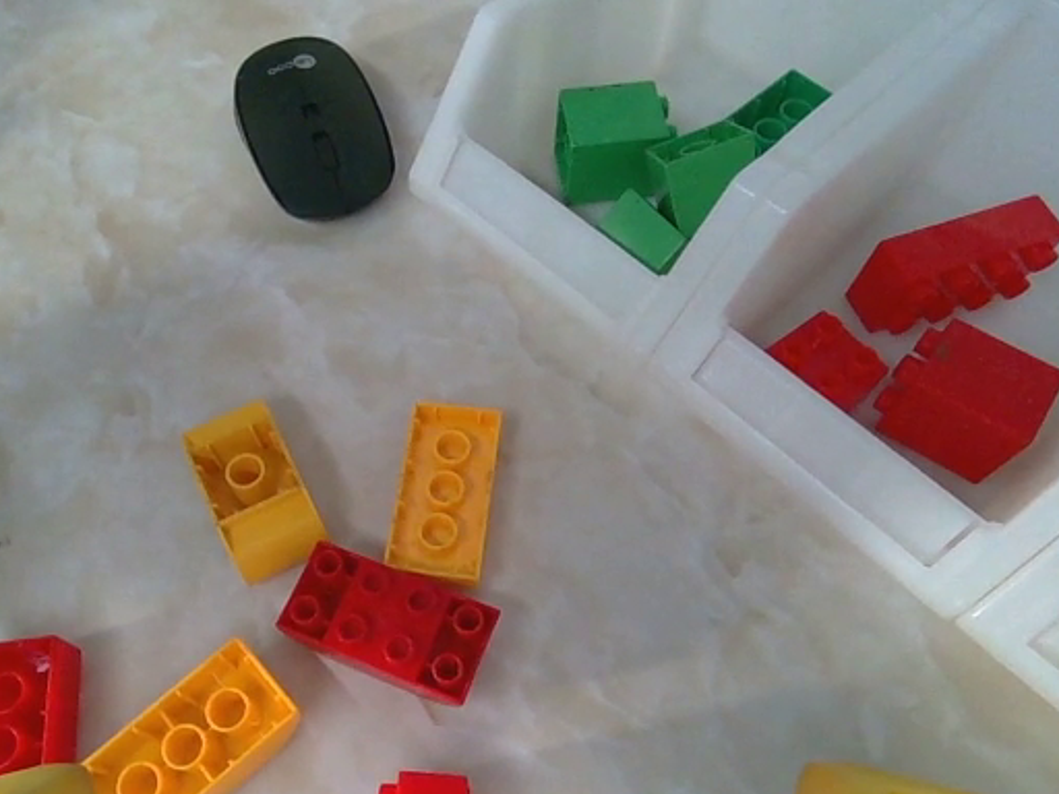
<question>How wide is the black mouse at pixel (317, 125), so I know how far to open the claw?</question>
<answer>5.7 cm</answer>
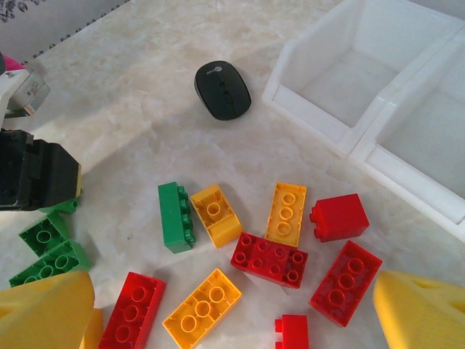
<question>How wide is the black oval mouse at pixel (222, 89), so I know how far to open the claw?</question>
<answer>6.0 cm</answer>
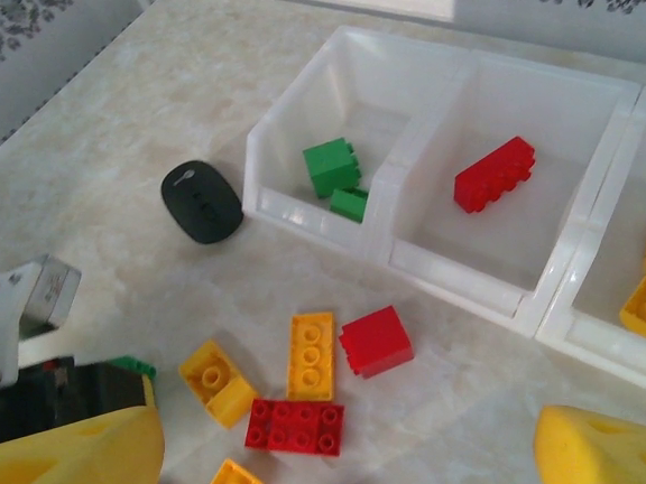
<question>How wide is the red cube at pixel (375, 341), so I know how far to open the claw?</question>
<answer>4.2 cm</answer>
